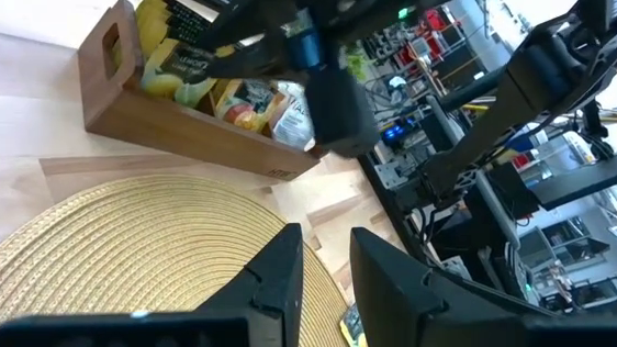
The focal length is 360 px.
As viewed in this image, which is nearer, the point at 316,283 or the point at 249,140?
the point at 249,140

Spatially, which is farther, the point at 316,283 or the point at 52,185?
the point at 316,283

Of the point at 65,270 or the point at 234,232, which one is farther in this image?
the point at 234,232

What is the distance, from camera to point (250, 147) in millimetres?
338

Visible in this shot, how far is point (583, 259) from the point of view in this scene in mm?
3101

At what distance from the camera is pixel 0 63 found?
217mm

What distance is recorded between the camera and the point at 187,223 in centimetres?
27.5

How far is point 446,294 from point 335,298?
0.343 meters

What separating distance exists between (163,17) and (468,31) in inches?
155.58

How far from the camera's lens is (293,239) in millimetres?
94

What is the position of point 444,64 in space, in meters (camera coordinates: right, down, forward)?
(1.377, -1.111, 3.662)

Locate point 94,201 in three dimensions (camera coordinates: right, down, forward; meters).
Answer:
(-0.137, 0.018, 0.223)

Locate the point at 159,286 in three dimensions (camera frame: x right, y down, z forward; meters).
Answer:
(-0.098, 0.074, 0.230)

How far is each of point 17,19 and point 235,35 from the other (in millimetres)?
153

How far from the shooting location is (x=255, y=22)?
0.801 feet

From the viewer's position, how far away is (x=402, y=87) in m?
3.868

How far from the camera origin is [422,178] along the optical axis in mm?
647

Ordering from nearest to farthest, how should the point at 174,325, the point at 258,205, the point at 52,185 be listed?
the point at 174,325
the point at 52,185
the point at 258,205

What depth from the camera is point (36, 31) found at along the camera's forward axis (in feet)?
0.821

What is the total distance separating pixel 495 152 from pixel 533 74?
0.178 meters

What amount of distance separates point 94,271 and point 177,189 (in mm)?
95

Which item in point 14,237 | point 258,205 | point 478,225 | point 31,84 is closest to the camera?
point 14,237

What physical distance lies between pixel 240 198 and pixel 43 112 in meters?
0.173
